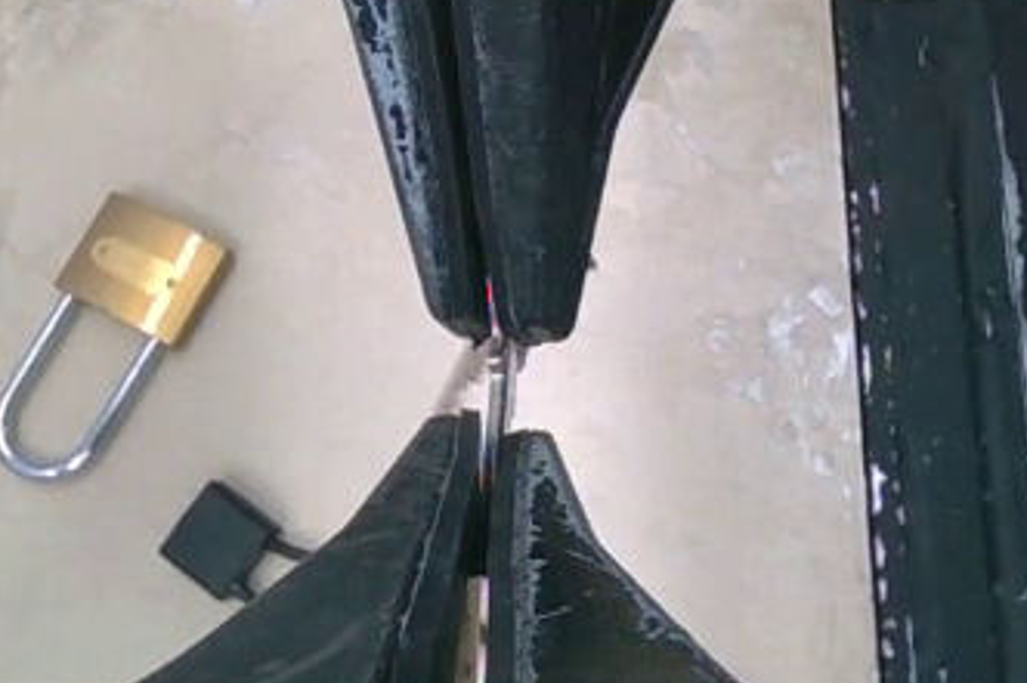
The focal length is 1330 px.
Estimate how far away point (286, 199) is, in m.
0.547
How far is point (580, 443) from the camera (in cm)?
51.0
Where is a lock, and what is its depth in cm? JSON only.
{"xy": [143, 267], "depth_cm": 52.4}
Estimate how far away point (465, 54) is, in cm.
13.7
